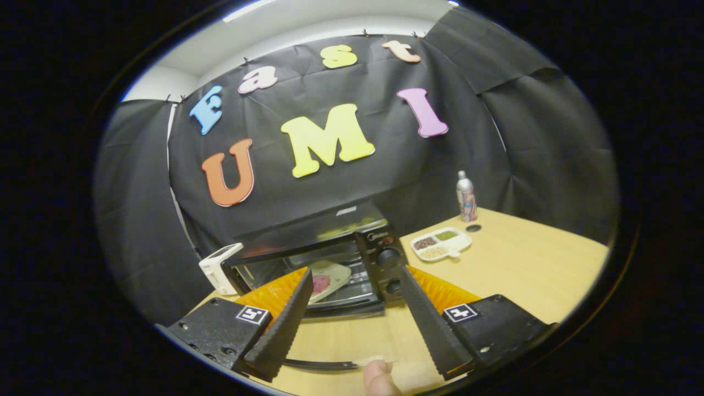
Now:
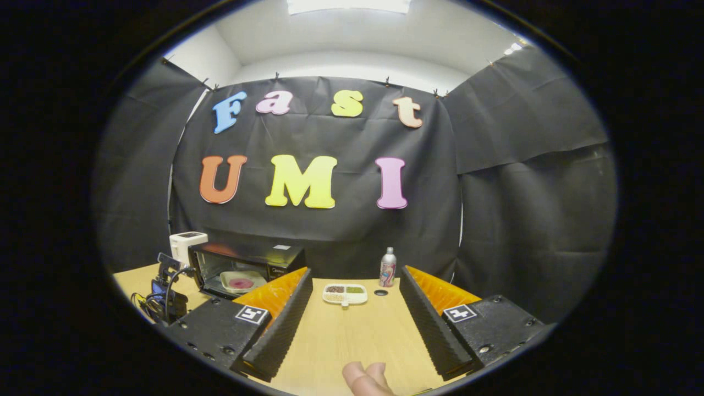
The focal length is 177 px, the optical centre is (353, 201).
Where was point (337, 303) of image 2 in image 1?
[443, 257]
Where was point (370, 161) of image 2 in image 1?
[391, 97]
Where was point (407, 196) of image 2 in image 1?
[444, 120]
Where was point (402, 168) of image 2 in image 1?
[426, 96]
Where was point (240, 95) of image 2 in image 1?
[214, 90]
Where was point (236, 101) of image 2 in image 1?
[213, 96]
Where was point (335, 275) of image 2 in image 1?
[412, 228]
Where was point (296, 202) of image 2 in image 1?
[330, 161]
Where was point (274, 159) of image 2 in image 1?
[284, 128]
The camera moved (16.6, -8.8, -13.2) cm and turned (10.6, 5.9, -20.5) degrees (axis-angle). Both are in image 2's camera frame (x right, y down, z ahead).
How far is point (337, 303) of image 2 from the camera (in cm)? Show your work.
Same point in image 1: (443, 257)
Lens distortion: too large to triangulate
Estimated depth: about 51.6 cm
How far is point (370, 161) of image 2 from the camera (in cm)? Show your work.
Same point in image 1: (391, 97)
Lens distortion: too large to triangulate
Estimated depth: about 90.0 cm
